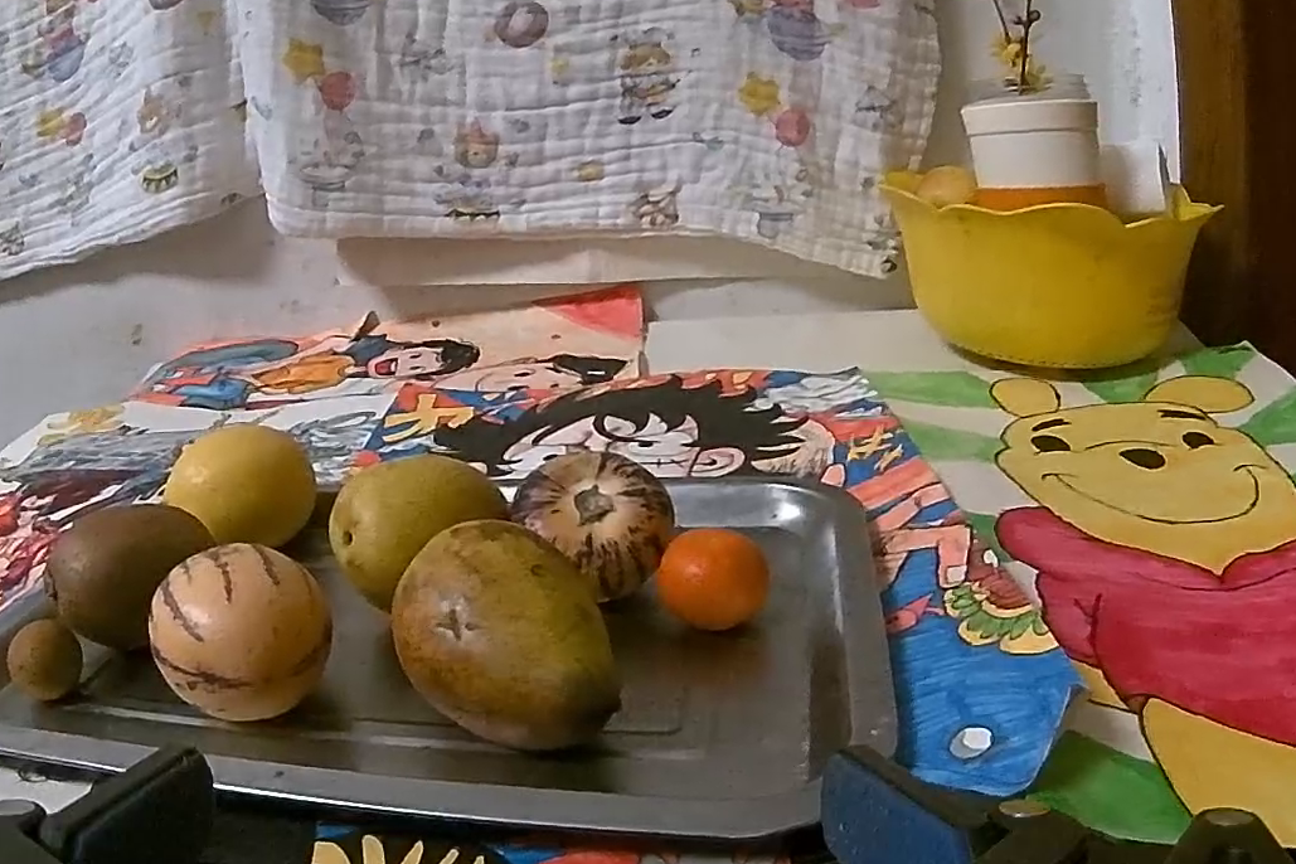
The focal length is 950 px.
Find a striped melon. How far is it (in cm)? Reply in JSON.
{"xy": [238, 630], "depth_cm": 24.2}
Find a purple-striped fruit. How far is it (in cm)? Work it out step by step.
Position in the image: (593, 525)
Endpoints: (548, 461), (657, 567)
Size in the image = √((657 - 548)² + (567 - 461)²) = 152 px
Real size ≈ 4.9 cm
Depth = focal length × real size / size in the image = 950 × 4.9 / 152 = 30.6 cm
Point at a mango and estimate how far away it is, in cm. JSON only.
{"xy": [503, 651], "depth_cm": 22.1}
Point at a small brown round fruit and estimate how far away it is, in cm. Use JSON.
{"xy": [43, 658], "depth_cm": 28.0}
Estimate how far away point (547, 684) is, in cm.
21.7
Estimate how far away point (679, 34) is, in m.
0.55
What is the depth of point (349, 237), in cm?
61.4
